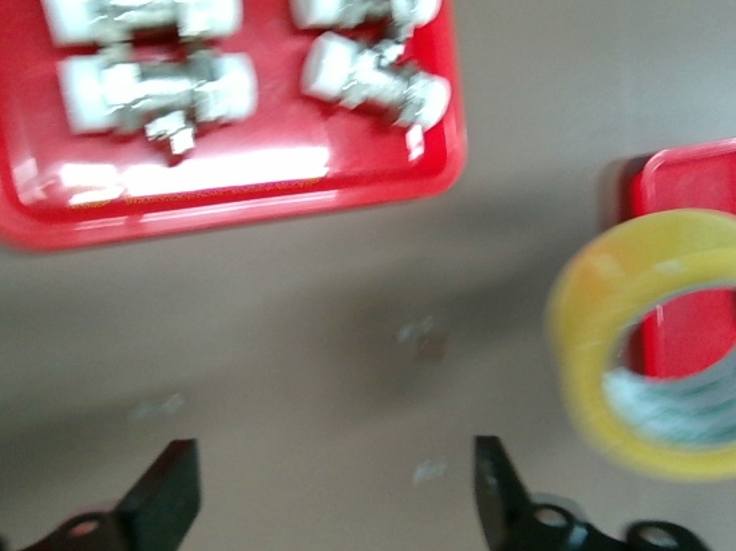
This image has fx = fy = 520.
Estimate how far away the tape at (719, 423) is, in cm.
29.2
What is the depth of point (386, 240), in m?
0.431
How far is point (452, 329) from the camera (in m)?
0.471
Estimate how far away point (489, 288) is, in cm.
48.8
